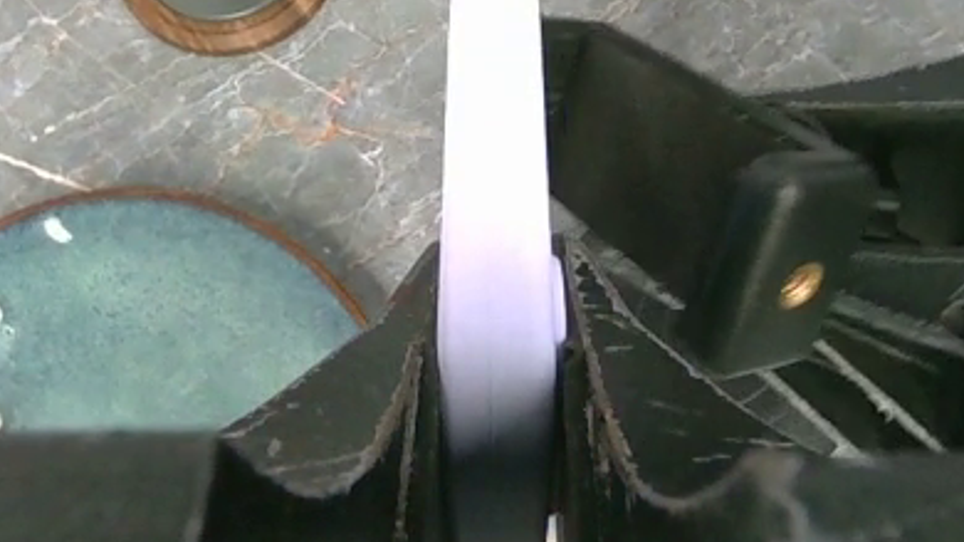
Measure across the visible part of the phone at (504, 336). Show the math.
Actual span ~ 1.4 cm
Endpoints: (436, 336), (564, 336)
Span in the image = 564 - 436 = 128 px
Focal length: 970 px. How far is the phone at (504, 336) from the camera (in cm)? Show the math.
Depth = focal length * actual span / span in the image = 970 * 1.4 / 128 = 10.6 cm
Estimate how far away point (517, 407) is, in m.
0.100
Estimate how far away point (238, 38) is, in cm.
37.8
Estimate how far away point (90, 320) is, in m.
0.353
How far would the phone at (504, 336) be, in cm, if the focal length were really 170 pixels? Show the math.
Depth = focal length * actual span / span in the image = 170 * 1.4 / 128 = 1.9 cm
